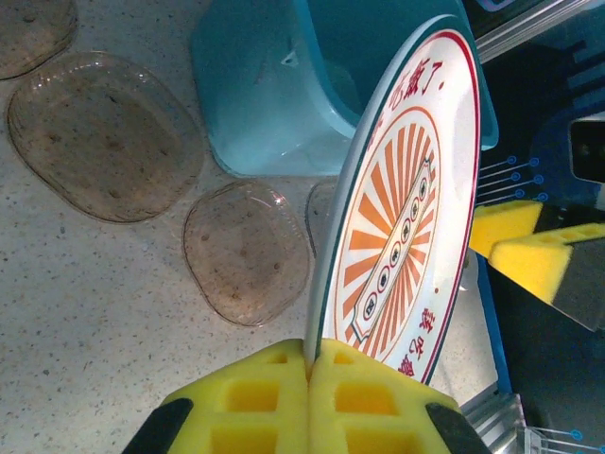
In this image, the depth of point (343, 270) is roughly 11cm.
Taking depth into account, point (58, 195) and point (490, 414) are 75cm apart.
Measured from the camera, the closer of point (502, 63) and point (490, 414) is point (490, 414).
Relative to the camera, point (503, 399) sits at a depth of 72cm.
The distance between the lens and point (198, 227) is 36cm.
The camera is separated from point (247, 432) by 6cm.
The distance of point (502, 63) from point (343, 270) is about 87cm.
